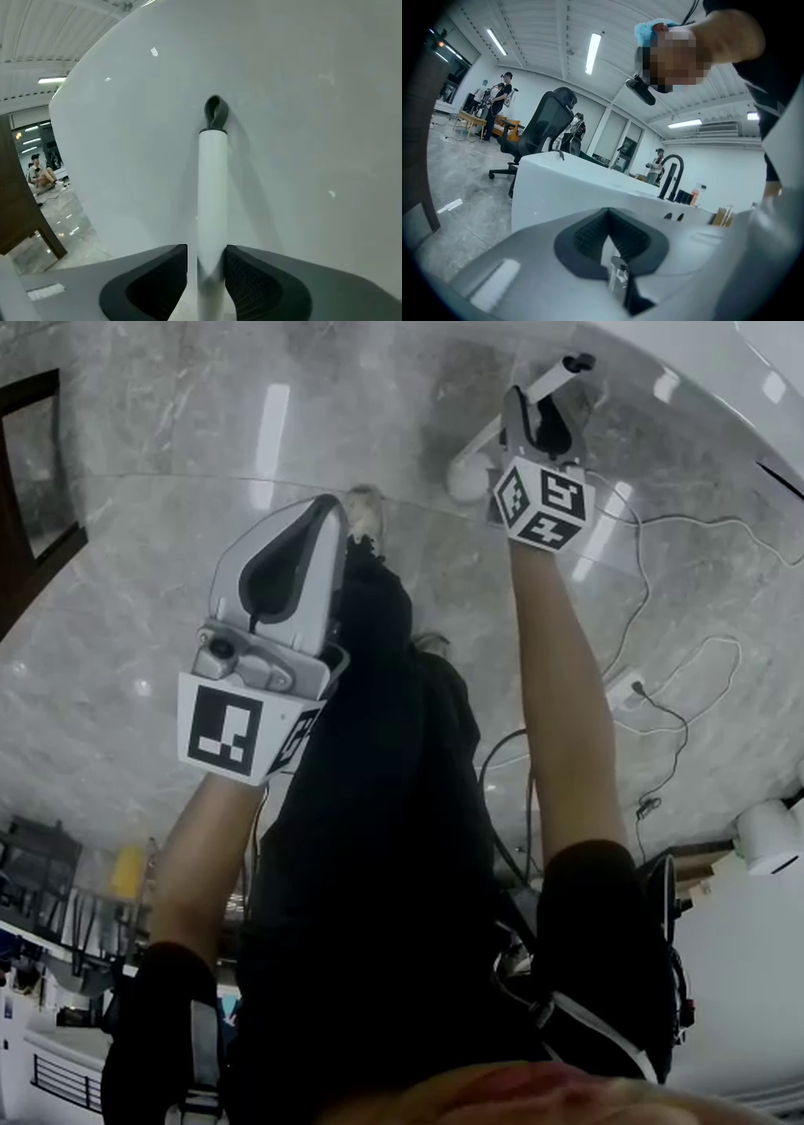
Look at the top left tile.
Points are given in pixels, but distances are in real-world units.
distance the spot at pixel <208, 218> to the spot at pixel <78, 233> - 1065 millimeters
the white-handled cleaner near <212, 183> range from camera - 95 millimeters
the spot at pixel <219, 271> camera range - 90 millimeters
3D dist the white-handled cleaner near <212, 183> to the spot at pixel <216, 189> - 5 millimeters
closest between the spot at pixel <216, 189> and the spot at pixel <78, 233> - The spot at pixel <216, 189>
the spot at pixel <216, 241> ↔ the spot at pixel <219, 271> distance - 27 millimeters
depth reading for the spot at pixel <208, 218> - 92 millimeters
range to the spot at pixel <216, 241> - 91 millimeters
